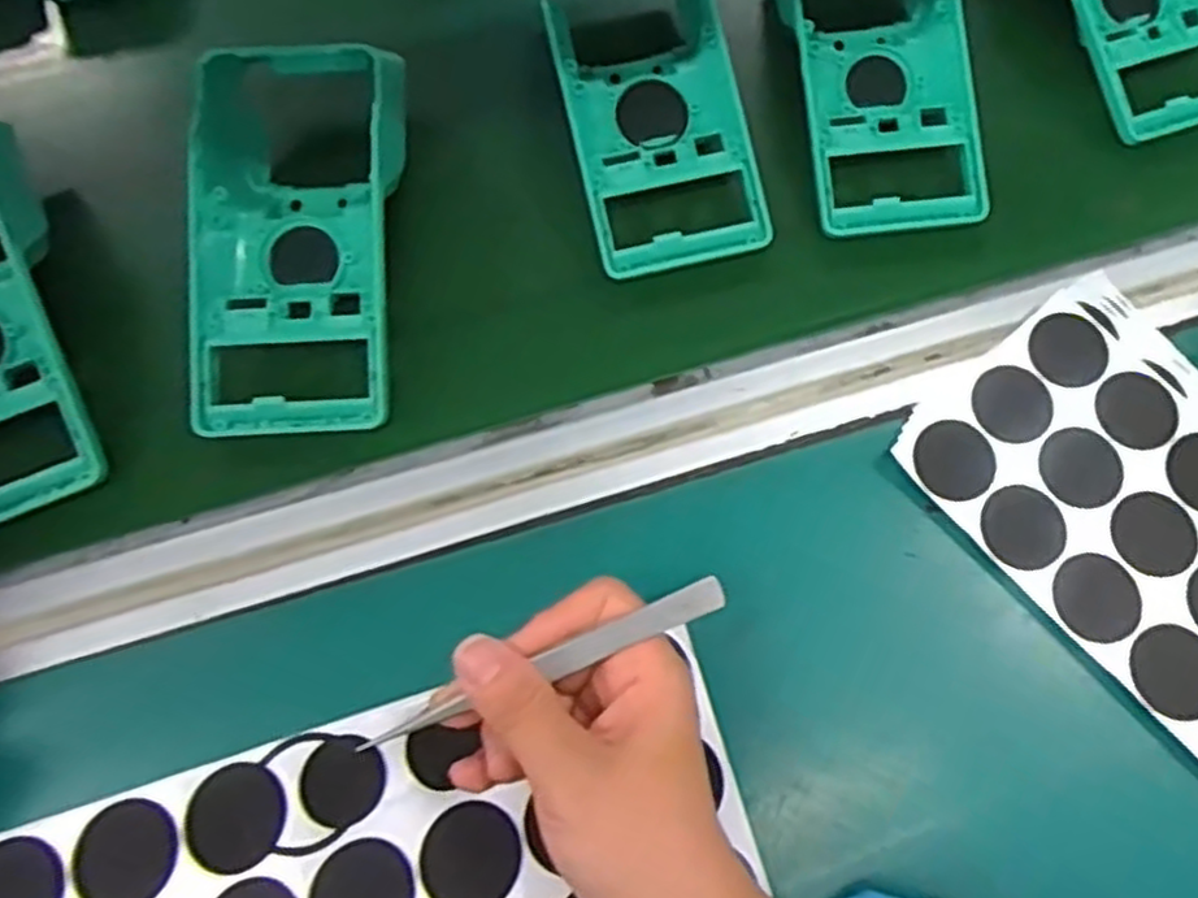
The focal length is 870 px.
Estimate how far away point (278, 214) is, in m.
0.35
